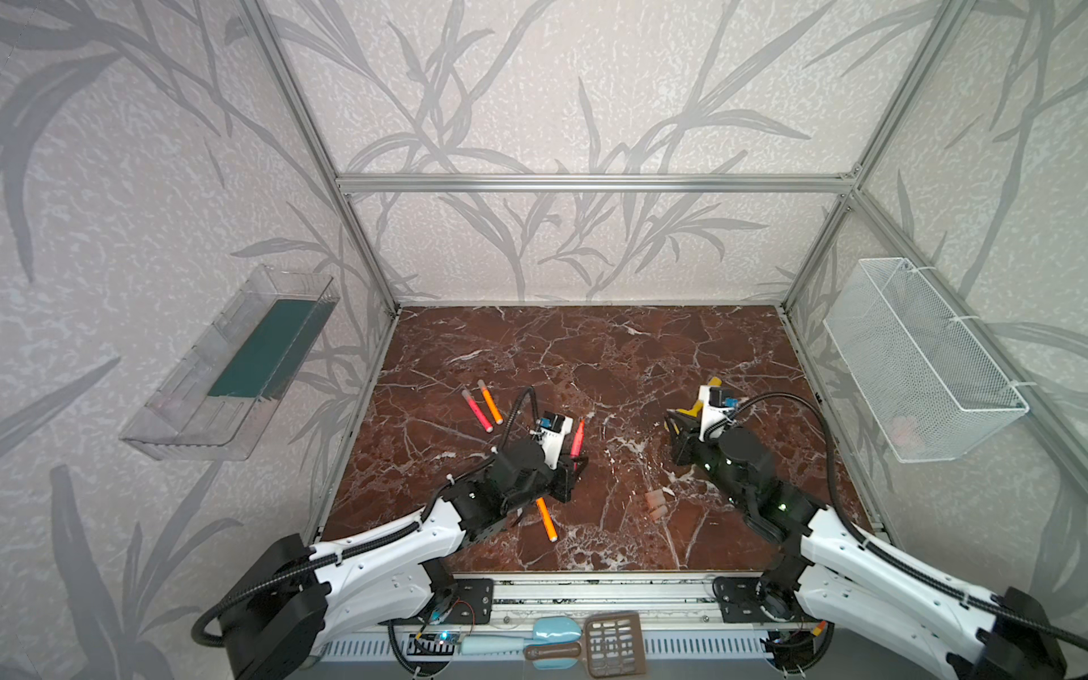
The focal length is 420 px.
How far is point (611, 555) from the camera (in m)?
0.807
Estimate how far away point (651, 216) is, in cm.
106.3
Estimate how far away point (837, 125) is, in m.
0.892
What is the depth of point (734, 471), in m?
0.591
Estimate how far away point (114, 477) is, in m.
0.523
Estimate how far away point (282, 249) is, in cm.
83.0
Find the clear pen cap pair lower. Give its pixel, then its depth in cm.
(654, 498), 87.1 cm
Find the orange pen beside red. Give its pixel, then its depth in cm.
(482, 385), 105.3 cm
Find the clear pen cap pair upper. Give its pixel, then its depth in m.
(653, 500), 0.870 m
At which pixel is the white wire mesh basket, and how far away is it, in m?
(936, 396), 0.635 m
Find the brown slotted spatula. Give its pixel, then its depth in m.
(612, 645), 0.715 m
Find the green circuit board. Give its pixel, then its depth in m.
(444, 641), 0.714 m
